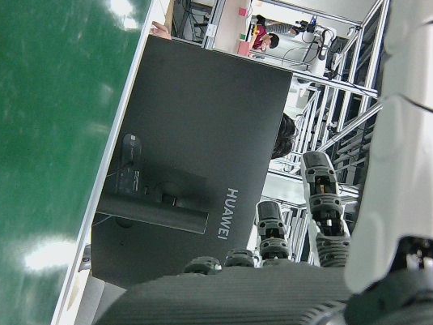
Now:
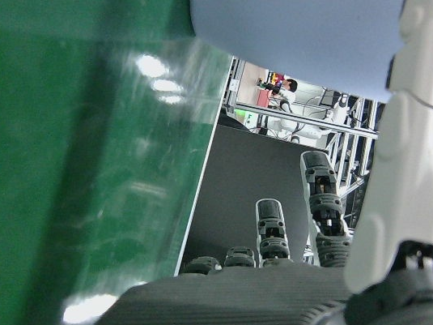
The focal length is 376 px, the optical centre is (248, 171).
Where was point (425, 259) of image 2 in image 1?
on the gripper
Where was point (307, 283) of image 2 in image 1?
on the gripper
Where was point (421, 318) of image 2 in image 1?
on the gripper
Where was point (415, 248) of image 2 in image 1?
on the gripper
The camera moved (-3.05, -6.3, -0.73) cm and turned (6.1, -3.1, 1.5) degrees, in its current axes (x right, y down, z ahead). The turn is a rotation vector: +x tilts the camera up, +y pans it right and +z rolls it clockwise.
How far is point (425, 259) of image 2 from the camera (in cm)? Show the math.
Match in image 1: it moves with the camera, so can't triangulate
Depth ≈ 7.1 cm
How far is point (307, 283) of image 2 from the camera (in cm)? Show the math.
Match in image 1: it moves with the camera, so can't triangulate
Depth ≈ 9.3 cm
